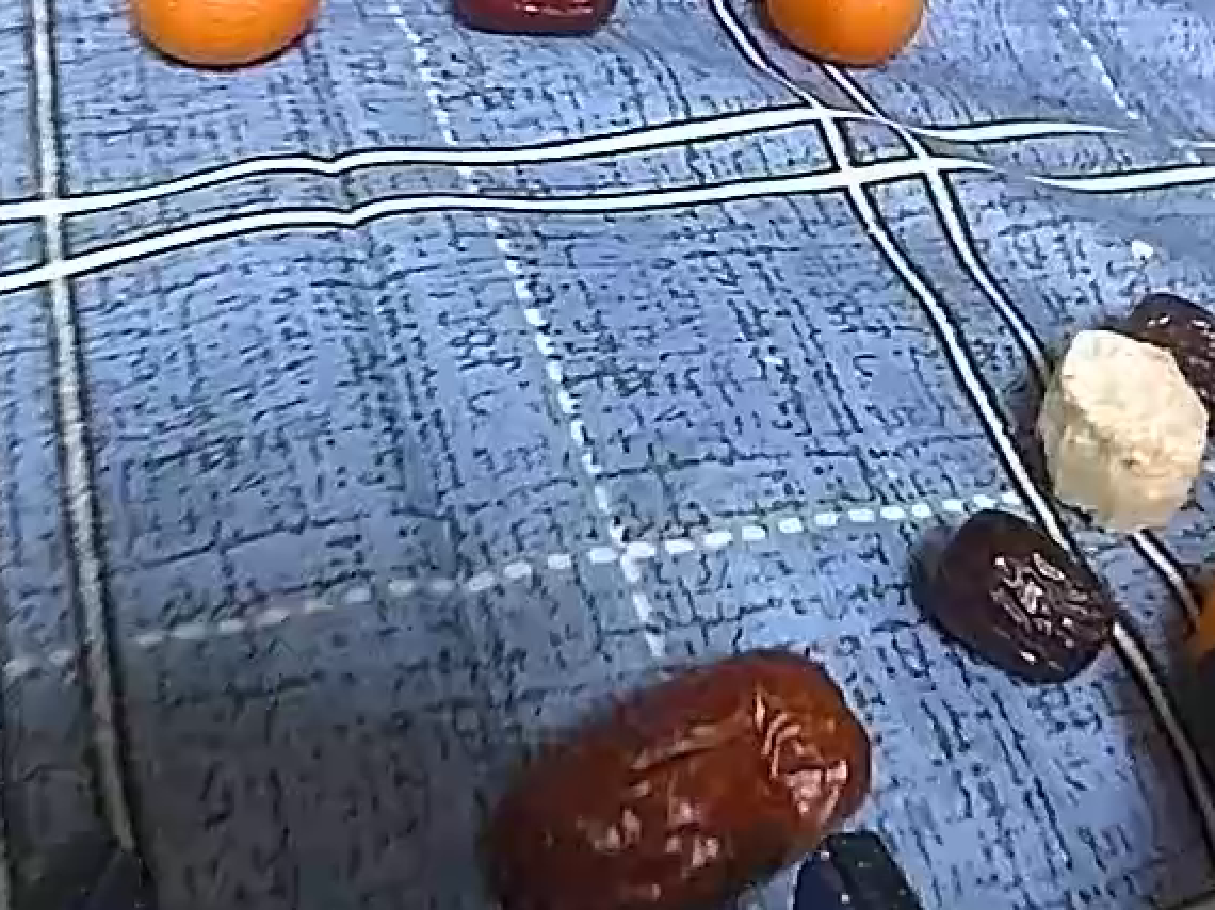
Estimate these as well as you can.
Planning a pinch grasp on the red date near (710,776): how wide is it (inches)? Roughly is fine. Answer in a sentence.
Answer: In reality, the red date near (710,776) is 1 inch wide.
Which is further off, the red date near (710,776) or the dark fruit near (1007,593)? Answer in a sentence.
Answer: Comparing how far the red date near (710,776) and the dark fruit near (1007,593) are from the camera, the farther is the dark fruit.
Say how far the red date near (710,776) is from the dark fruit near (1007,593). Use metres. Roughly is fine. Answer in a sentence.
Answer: From the red date near (710,776) to the dark fruit near (1007,593) it is 0.06 metres.
